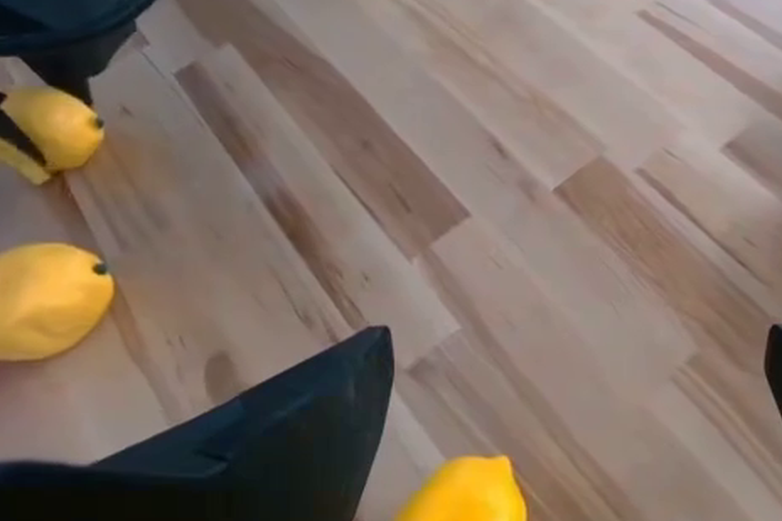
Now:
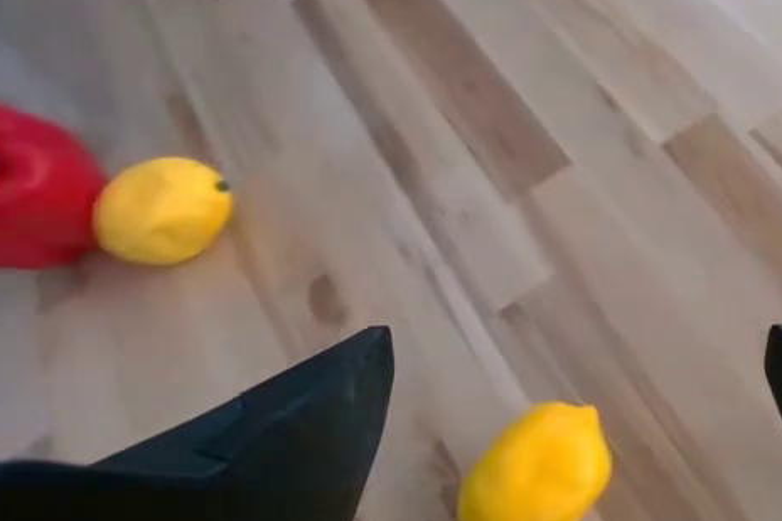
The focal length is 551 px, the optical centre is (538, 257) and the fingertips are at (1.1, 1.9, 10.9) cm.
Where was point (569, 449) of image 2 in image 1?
[483, 502]
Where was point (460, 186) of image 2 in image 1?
[360, 246]
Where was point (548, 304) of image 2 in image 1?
[457, 357]
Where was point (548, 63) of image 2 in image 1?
[440, 118]
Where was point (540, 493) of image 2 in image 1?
out of view
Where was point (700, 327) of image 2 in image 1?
[607, 366]
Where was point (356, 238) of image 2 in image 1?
[253, 310]
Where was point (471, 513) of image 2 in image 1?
out of view
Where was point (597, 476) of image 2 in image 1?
out of view
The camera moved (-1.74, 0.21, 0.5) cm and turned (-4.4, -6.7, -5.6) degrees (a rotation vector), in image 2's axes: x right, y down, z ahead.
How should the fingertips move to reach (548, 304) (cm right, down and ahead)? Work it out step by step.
Match in image 1: (457, 357)
Lens distortion: small
With the camera's turn undone = (457, 357) rotated by (4.4, 6.7, 5.6) degrees = (515, 308)
Shift in x = 515 - 548 = -33 px
Pixels from centre = 515 - 538 = -23 px
Depth = (focal length * move right - pixels from centre * move ahead) / shift = (551 * (-1.74) - (-23) * 0.5) / (-33) = (-958.74 - (-11.5)) / (-33) = -947.24 / (-33) = 28.7 cm
Right of the camera = (x - centre x) * depth / focal length = (548 - 538) * 28.7 / 551 = 0.5 cm
Down from the camera = (y - centre y) * depth / focal length = (304 - 257) * 28.7 / 551 = 2.4 cm
From the fingertips = (right, down, depth) - fingertips = (0.5, 2.4, 28.7) - (1.1, 1.9, 10.9) = (-0.6, 0.5, 17.8) cm
Between the fingers? no
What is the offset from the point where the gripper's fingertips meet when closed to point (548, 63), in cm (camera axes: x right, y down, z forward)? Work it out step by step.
Match in image 1: (440, 118)
Lens distortion: small
With the camera's turn undone = (440, 118) rotated by (4.4, 6.7, 5.6) degrees = (520, 68)
Shift in x = 520 - 548 = -28 px
Pixels from centre = 520 - 538 = -18 px
Depth = (focal length * move right - pixels from centre * move ahead) / shift = (551 * (-1.74) - (-18) * 0.5) / (-28) = (-958.74 - (-9)) / (-28) = -949.74 / (-28) = 33.9 cm
Right of the camera = (x - centre x) * depth / focal length = (548 - 538) * 33.9 / 551 = 0.6 cm
Down from the camera = (y - centre y) * depth / focal length = (63 - 257) * 33.9 / 551 = -11.9 cm
From the fingertips = (right, down, depth) - fingertips = (0.6, -11.9, 33.9) - (1.1, 1.9, 10.9) = (-0.5, -13.8, 23.0) cm
Between the fingers? no
